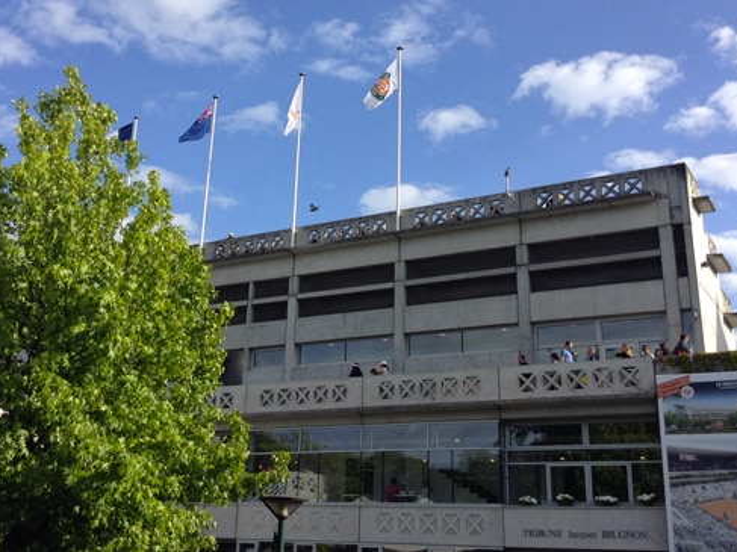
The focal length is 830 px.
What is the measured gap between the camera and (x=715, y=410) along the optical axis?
2534 centimetres

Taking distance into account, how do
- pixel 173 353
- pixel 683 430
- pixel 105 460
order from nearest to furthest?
pixel 105 460, pixel 173 353, pixel 683 430

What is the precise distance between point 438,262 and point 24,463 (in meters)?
21.7

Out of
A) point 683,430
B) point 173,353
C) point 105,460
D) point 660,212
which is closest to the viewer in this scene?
point 105,460

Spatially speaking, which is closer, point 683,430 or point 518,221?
point 683,430

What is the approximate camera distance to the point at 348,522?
2954 centimetres

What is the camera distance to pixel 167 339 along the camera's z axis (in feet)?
58.7

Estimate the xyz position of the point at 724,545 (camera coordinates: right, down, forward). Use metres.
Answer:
(10.25, 7.77, 24.21)

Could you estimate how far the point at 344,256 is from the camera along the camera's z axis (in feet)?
119

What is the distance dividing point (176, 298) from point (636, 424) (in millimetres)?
16068

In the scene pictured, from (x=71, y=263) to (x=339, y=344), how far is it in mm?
20035

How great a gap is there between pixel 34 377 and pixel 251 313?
22.2 m

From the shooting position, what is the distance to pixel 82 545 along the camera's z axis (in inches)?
625

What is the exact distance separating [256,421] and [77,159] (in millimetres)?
15947

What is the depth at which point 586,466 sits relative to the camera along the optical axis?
2737 cm

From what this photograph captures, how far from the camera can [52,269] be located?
15.6m

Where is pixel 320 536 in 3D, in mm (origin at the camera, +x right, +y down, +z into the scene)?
(-1746, 9372, 29789)

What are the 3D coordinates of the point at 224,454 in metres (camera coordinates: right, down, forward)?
(-3.24, 4.02, 18.57)

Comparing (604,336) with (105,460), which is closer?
(105,460)

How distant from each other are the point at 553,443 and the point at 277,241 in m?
15.9

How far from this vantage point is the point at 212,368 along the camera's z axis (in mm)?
19957

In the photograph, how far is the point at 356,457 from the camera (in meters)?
30.7

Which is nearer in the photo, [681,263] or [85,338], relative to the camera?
[85,338]
